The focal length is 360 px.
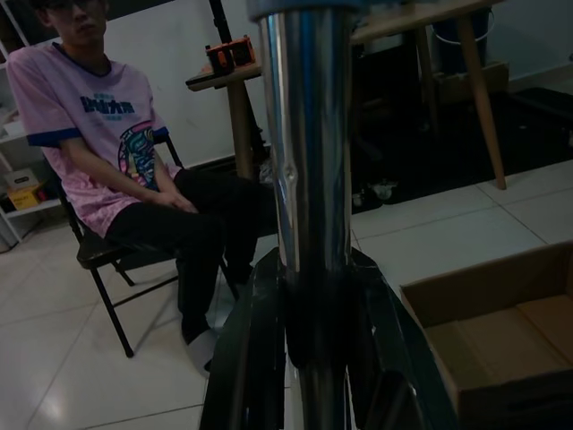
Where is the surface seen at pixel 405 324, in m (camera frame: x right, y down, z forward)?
(0.024, 0.022, 0.074)

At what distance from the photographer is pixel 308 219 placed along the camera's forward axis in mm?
71

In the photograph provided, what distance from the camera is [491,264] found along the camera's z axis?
0.86 m

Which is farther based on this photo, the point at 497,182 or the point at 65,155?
the point at 497,182

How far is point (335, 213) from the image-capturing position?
7.2 cm

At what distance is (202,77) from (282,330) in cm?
118.7

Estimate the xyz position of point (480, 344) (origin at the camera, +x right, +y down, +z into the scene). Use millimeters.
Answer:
(466, 307, 859)

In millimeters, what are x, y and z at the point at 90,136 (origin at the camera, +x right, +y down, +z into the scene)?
(-545, -224, 978)

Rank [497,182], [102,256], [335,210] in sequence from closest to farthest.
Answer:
[335,210], [102,256], [497,182]

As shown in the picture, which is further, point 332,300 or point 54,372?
point 54,372

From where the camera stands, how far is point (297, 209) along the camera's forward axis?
7.0 cm

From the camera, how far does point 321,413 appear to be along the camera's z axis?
0.09m

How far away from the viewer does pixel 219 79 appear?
1.12 metres

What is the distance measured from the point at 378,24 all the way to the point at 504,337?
1.02 metres

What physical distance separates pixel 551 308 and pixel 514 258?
0.18 meters

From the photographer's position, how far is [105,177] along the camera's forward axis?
3.225ft

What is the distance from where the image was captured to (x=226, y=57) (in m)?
1.15

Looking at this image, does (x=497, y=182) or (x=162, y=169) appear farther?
(x=497, y=182)

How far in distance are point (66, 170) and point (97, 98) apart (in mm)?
219

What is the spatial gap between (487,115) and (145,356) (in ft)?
4.64

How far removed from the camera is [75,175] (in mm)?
996

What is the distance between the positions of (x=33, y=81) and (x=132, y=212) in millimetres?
403

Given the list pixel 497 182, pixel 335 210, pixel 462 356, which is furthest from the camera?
pixel 497 182
